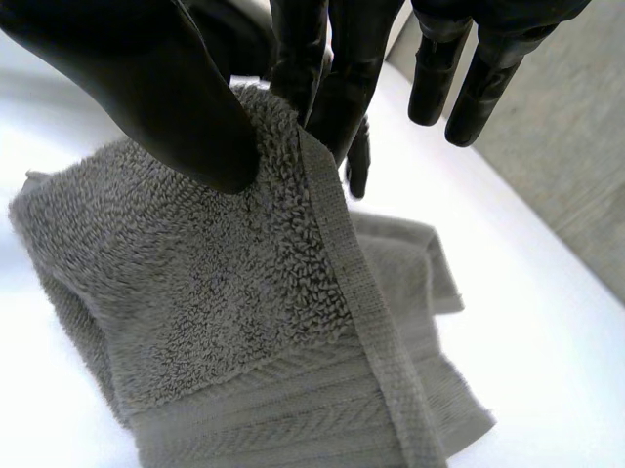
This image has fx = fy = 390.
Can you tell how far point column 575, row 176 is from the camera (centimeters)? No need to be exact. 62 cm
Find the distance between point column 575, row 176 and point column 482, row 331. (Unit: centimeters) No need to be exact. 39 cm
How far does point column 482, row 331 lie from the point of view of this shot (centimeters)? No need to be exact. 39 cm
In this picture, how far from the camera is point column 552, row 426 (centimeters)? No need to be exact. 34 cm
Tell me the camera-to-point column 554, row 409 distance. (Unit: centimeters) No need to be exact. 36 cm
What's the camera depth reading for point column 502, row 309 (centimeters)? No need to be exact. 43 cm
